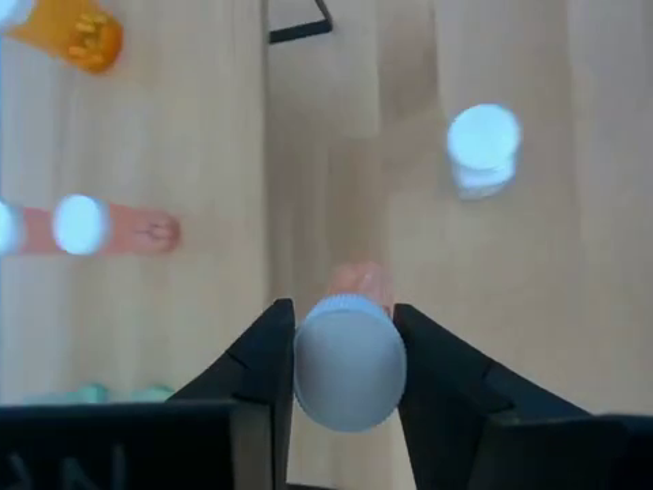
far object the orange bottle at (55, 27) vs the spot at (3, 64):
The spot at (3, 64).
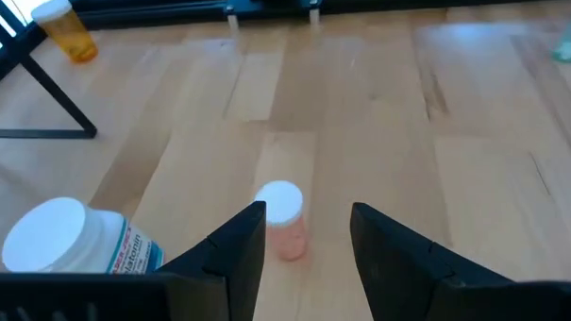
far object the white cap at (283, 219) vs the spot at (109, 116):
The spot at (109, 116).
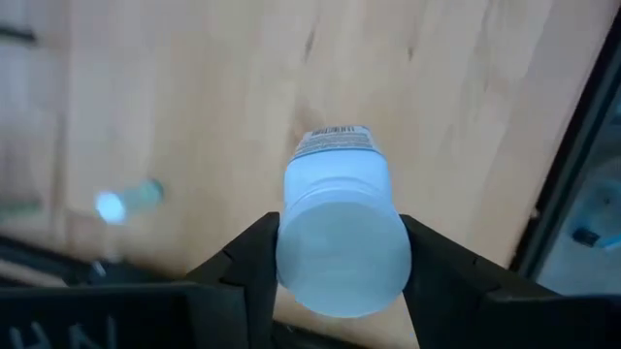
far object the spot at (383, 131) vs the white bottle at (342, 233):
The spot at (383, 131).
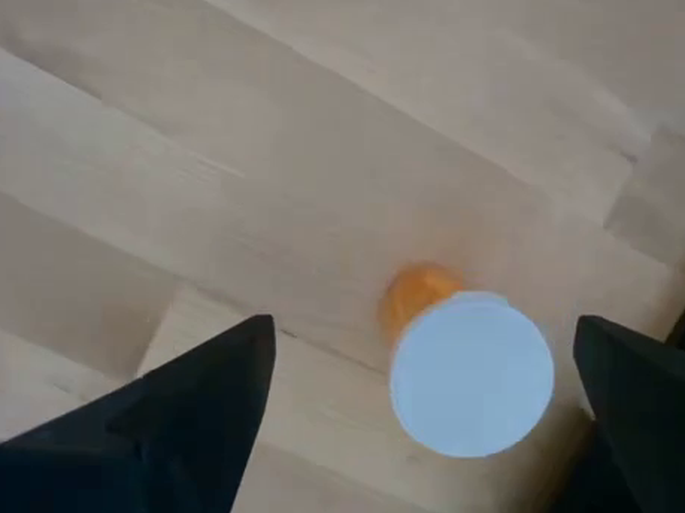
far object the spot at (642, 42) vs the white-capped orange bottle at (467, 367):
The spot at (642, 42).
